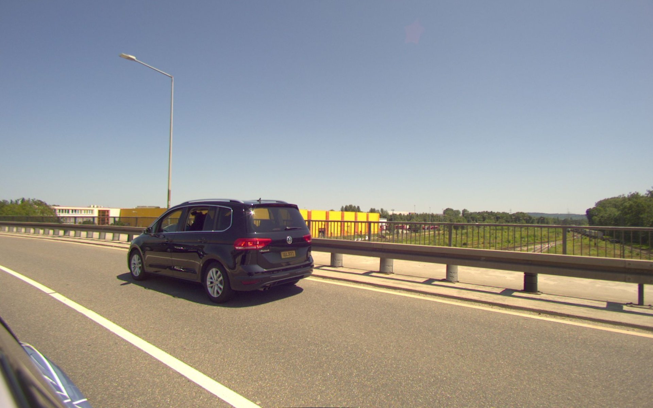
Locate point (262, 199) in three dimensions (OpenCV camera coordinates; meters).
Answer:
(-0.90, -0.04, 5.13)

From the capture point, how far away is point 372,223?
10470 millimetres

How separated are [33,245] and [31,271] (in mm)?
8605

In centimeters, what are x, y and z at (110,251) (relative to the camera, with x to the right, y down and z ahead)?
(-775, 173, 1245)

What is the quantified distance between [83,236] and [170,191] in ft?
19.3

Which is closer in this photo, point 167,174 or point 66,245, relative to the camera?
point 66,245

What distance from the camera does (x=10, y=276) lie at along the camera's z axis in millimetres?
7731

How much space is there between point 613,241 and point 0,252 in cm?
1884

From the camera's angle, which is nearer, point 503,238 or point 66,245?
point 503,238

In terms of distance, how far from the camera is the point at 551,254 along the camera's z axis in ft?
17.3

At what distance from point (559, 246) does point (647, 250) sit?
1391mm

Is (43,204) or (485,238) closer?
(485,238)

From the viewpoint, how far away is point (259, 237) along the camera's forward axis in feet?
15.7

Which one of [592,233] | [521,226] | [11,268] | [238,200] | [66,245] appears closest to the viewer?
[238,200]

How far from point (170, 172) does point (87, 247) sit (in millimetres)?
5644

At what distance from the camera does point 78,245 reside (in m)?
14.9

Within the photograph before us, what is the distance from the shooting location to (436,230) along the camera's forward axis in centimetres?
920

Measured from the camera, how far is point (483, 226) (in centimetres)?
837

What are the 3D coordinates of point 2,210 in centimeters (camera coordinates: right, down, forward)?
(-5562, 129, 5922)

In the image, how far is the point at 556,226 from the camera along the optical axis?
741cm

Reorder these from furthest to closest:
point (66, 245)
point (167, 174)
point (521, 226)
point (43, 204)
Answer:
point (43, 204) > point (167, 174) > point (66, 245) > point (521, 226)

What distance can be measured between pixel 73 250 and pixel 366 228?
438 inches

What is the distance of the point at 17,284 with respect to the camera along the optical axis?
22.5 feet
